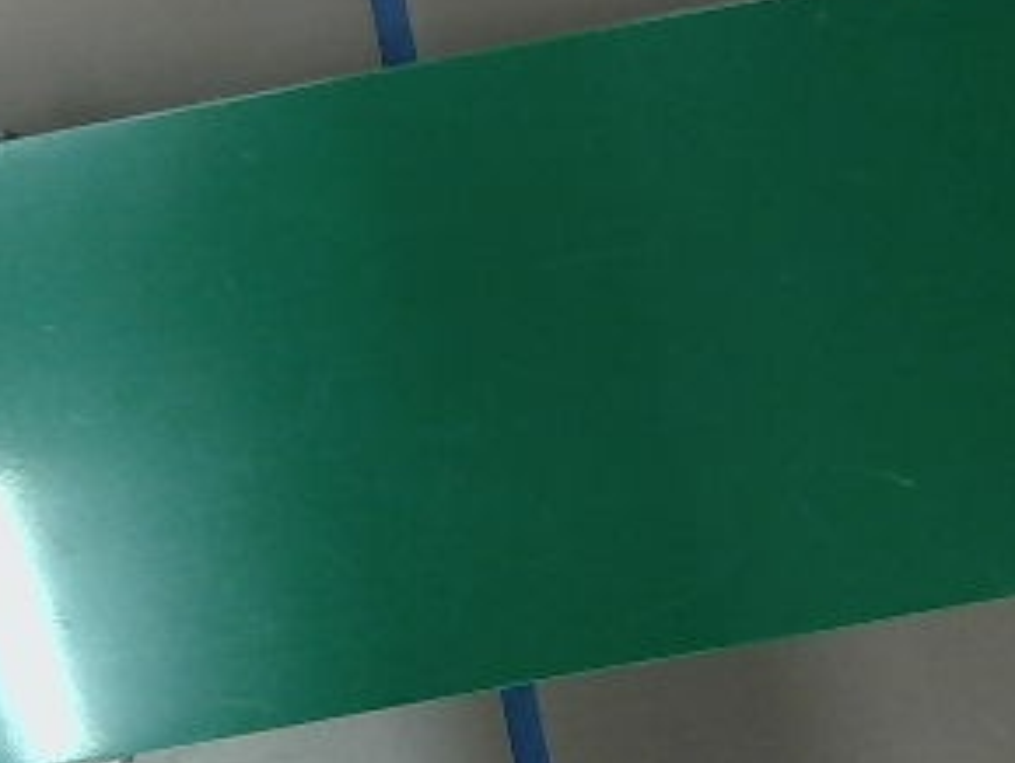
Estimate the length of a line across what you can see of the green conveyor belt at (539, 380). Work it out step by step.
True span: about 14.8 cm
Opposite edges: (481, 53), (590, 667)
Span in the image = sqrt((590 - 481)^2 + (667 - 53)^2) = 624 px
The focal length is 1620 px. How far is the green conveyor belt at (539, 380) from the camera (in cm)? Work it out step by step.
Distance from the camera = focal length * true span / span in the image = 1620 * 14.8 / 624 = 38.4 cm
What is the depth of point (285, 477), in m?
0.39
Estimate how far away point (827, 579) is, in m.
0.39
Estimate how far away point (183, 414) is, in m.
0.39
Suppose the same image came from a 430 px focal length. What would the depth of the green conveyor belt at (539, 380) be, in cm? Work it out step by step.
Distance from the camera = focal length * true span / span in the image = 430 * 14.8 / 624 = 10.2 cm
